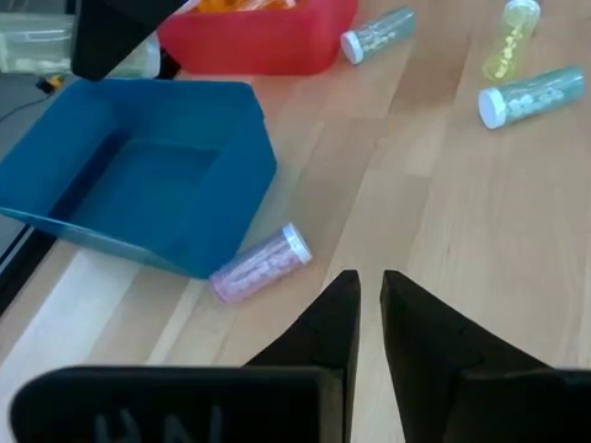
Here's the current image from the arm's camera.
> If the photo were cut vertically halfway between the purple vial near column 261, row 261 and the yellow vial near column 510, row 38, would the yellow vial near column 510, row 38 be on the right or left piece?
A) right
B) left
A)
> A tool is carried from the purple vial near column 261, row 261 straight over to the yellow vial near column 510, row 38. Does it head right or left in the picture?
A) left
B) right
B)
